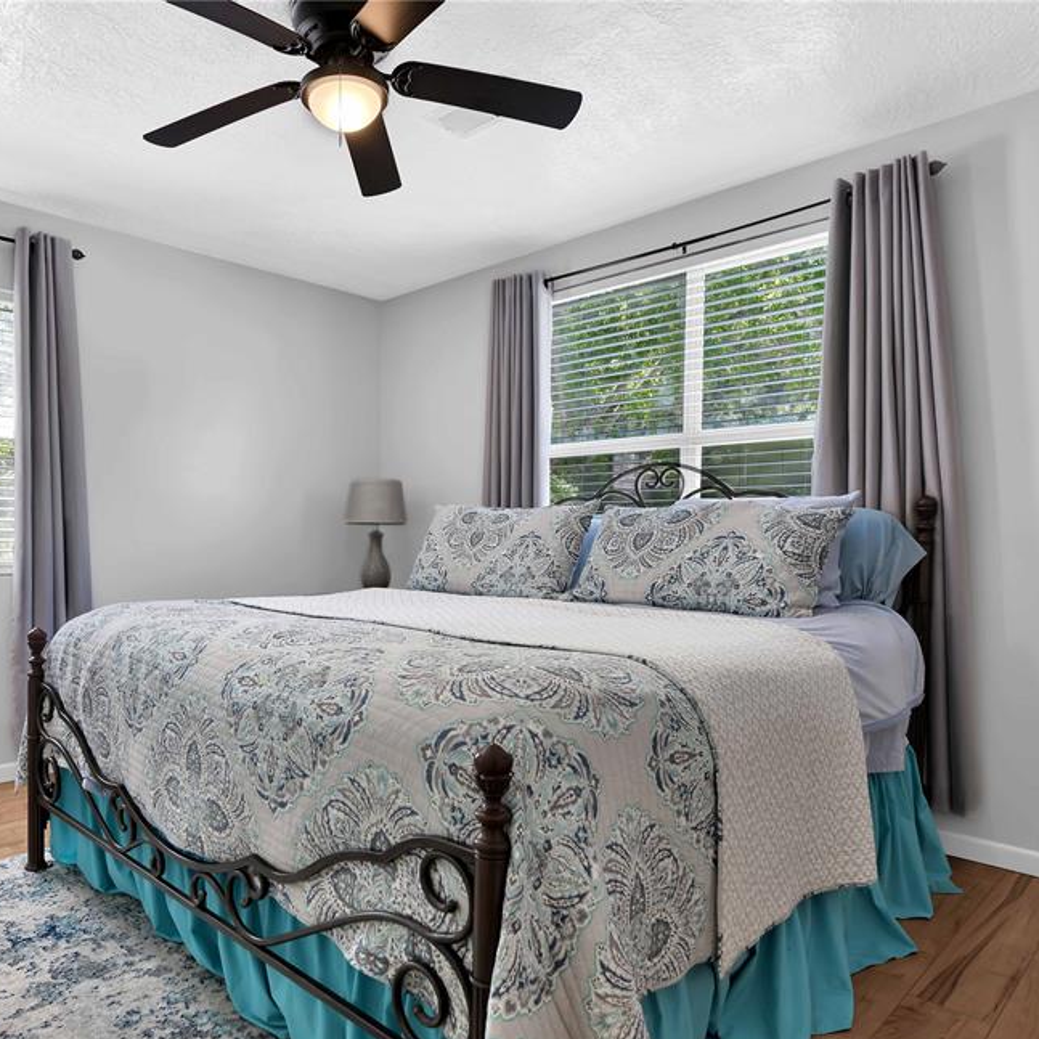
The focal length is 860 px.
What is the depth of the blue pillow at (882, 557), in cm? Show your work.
Edge pixels: (881, 510), (881, 606)
Actual size ≈ 30.9 cm
Size in the image = 606 - 510 = 96 px
Distance from the camera = focal length * actual size / size in the image = 860 * 30.9 / 96 = 276.8 cm
